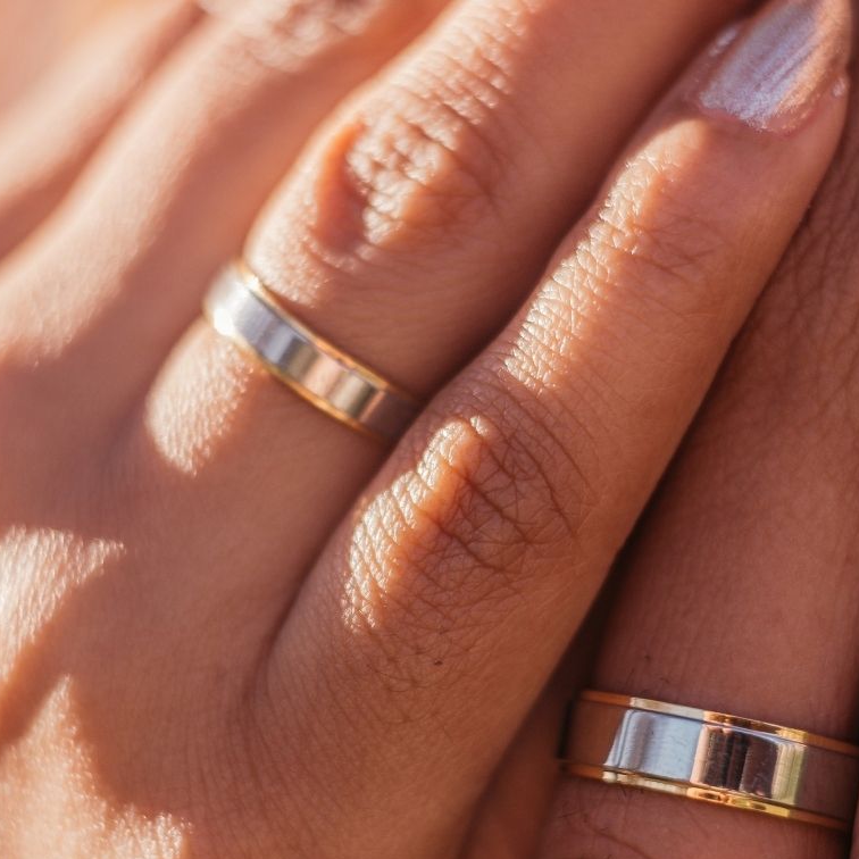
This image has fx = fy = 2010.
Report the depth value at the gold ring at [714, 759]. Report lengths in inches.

5.6 in

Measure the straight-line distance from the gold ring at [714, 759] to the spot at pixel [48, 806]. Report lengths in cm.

5.1 cm

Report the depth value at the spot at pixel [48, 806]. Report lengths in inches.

6.0 in

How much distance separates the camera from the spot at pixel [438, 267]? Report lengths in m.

0.153 m

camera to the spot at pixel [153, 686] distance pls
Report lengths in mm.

150 mm

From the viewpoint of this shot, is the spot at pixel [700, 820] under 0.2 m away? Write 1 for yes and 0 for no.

1

